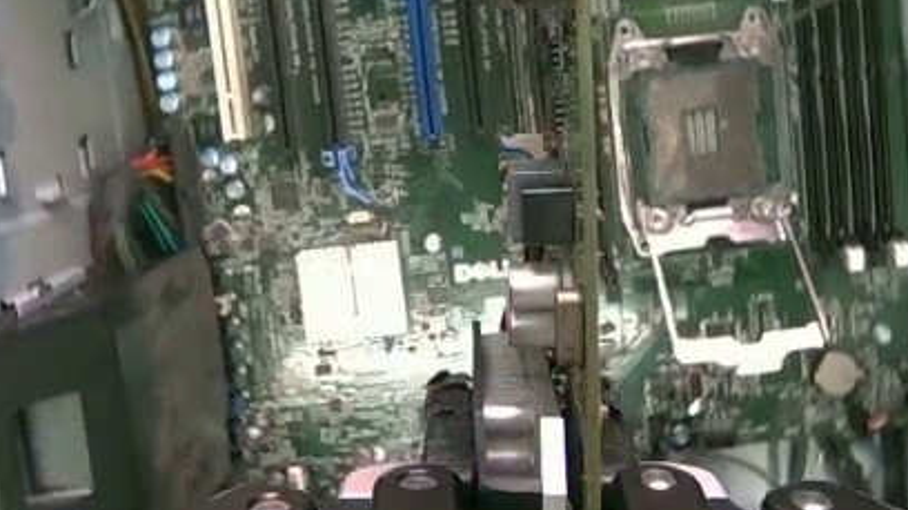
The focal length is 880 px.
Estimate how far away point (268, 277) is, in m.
0.381
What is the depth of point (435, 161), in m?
0.378
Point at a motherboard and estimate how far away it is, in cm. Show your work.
Location: (350, 76)
Edges: (203, 193), (899, 65)
Apparent size = √((899 - 203)² + (193 - 65)²) = 708 px
Physical size ≈ 30.5 cm
Distance from the camera = focal length · physical size / apparent size = 880 · 30.5 / 708 = 37.9 cm
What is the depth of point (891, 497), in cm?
40.8
